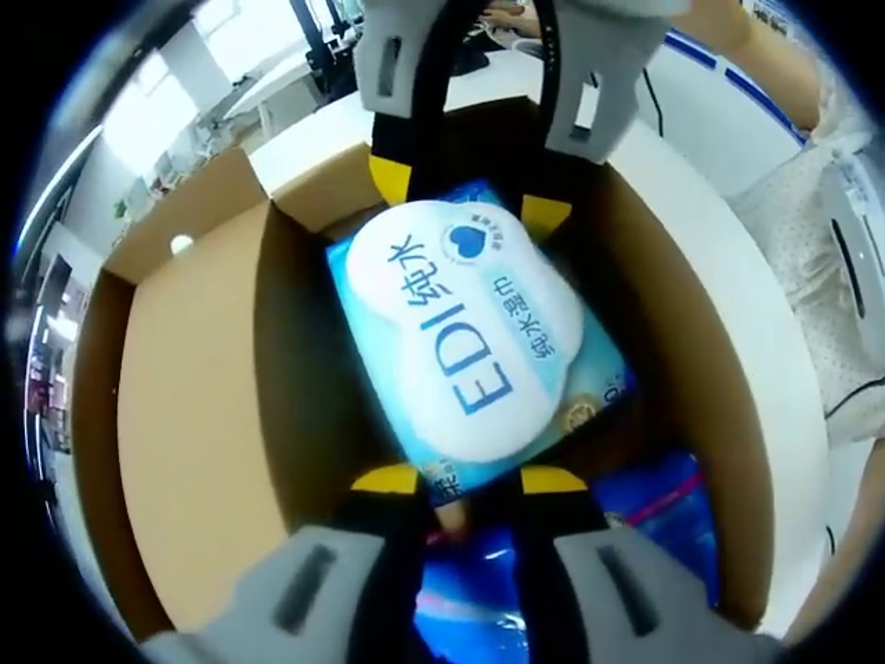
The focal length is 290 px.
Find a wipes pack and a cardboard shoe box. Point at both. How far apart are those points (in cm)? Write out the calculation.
Wipes pack: at (490, 363), depth ≈ 9.8 cm
Cardboard shoe box: at (226, 421), depth ≈ 7.7 cm
Gap in the image plane ≈ 10.0 cm
Depth gap = 9.8 − 7.7 = 2.1 cm
Distance = √(gap in the image plane² + depth gap²) = √(10.0² + 2.1²) = 10.2 cm
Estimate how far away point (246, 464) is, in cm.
7.2
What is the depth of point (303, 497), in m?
0.080
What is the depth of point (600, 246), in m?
0.126
